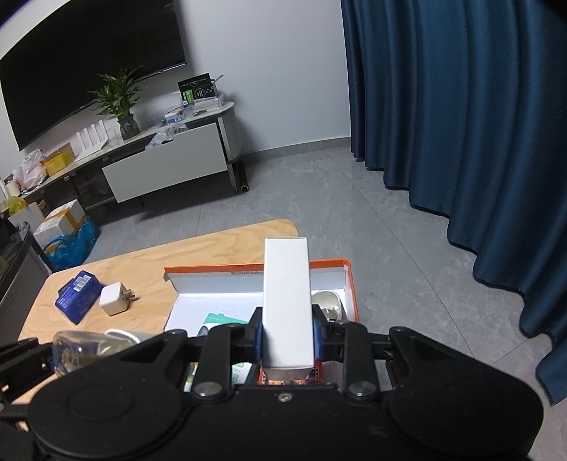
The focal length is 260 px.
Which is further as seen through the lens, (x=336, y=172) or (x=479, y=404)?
(x=336, y=172)

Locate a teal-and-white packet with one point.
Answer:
[223, 319]

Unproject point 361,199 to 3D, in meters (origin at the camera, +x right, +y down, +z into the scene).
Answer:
(0.339, -0.230, 1.153)

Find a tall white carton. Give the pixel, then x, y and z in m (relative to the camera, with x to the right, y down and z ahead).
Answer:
[286, 301], at (0.000, 0.024, 0.121)

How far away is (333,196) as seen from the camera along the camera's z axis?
1.193 metres

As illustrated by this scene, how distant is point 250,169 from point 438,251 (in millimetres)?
1151

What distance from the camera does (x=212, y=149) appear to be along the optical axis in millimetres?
1059

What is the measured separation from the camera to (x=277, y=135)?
154.3cm

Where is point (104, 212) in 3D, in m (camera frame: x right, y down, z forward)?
(-1.215, -0.247, 1.443)

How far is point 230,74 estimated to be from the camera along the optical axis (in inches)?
48.26

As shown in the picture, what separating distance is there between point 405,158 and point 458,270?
56.6 centimetres

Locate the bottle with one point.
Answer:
(89,349)

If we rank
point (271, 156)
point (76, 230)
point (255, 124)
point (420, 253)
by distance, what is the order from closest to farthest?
1. point (420, 253)
2. point (76, 230)
3. point (255, 124)
4. point (271, 156)

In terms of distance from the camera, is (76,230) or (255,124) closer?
(76,230)

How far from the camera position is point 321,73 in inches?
50.60

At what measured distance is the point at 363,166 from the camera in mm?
1409

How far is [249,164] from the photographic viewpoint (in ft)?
5.280

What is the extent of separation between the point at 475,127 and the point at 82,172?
179.4 centimetres

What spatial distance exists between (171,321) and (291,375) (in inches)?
9.52

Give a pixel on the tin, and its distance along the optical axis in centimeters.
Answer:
(78,295), 31.9 centimeters

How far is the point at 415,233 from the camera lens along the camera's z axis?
0.931 metres
